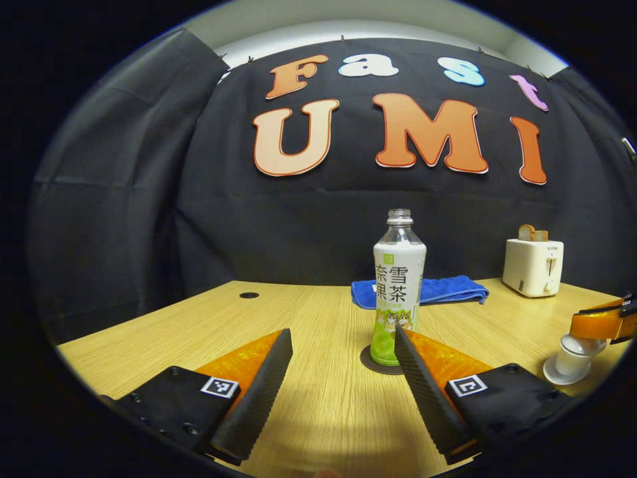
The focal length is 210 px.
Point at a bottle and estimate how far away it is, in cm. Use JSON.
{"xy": [398, 249], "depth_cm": 21.2}
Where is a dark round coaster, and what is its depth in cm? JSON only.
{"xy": [392, 370], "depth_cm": 21.8}
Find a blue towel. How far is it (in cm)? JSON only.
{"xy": [451, 289], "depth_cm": 46.5}
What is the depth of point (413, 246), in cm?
21.4
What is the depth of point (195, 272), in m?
0.664
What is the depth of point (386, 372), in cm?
21.6
